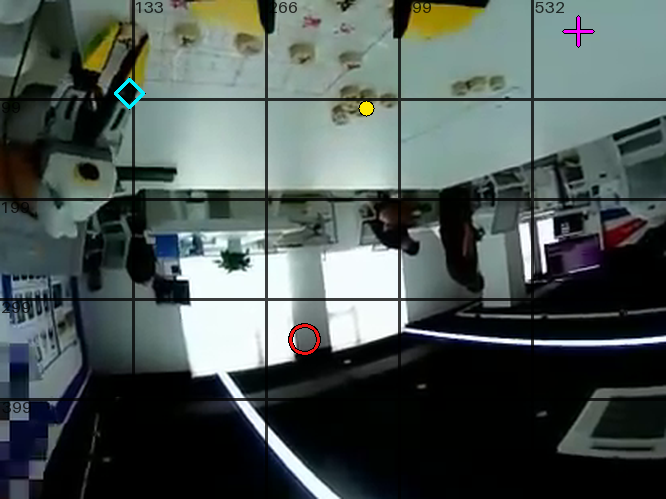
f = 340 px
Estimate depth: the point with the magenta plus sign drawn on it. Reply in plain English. Its depth is about 25.8 centimeters.
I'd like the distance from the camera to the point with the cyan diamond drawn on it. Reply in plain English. Its depth is about 26.0 centimeters.
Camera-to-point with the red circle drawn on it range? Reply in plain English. The depth is 513.7 centimeters.
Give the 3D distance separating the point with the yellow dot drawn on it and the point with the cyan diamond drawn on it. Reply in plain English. 33.0 centimeters
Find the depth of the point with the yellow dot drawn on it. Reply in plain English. Approximately 46.5 centimeters.
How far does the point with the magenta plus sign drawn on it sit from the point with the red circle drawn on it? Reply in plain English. Just about 520.2 centimeters.
